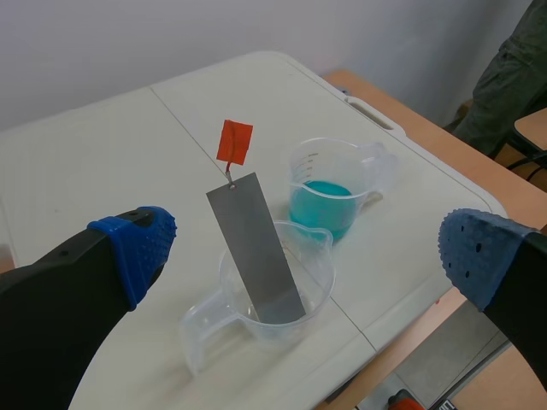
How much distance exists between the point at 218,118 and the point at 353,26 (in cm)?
61.7

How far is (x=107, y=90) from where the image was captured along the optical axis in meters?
0.673

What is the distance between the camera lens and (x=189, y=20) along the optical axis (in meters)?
0.680

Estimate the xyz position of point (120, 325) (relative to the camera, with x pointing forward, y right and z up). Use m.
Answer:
(0.305, -0.143, -0.105)

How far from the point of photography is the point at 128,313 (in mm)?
313

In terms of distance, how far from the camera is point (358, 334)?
0.312 meters

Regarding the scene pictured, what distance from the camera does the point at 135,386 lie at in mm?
273

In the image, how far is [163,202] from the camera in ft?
1.326

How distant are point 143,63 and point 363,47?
2.103 feet

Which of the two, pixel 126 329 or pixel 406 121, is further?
pixel 406 121

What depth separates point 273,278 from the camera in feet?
0.964

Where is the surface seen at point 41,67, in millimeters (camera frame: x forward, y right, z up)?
(583, -412, 253)

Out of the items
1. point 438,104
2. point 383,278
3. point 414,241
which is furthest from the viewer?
point 438,104

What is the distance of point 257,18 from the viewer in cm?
75.2

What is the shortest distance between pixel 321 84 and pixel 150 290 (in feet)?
1.482

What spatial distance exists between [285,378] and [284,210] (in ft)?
0.619

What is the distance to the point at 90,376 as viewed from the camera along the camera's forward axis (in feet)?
0.906

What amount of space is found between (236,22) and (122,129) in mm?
407

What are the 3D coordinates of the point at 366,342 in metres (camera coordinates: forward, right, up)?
(0.307, 0.083, -0.122)

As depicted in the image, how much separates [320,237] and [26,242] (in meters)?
0.318

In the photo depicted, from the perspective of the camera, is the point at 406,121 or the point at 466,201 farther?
the point at 406,121

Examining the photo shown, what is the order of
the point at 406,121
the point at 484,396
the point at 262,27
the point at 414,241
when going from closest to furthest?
1. the point at 414,241
2. the point at 484,396
3. the point at 262,27
4. the point at 406,121

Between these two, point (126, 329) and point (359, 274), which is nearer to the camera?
point (126, 329)
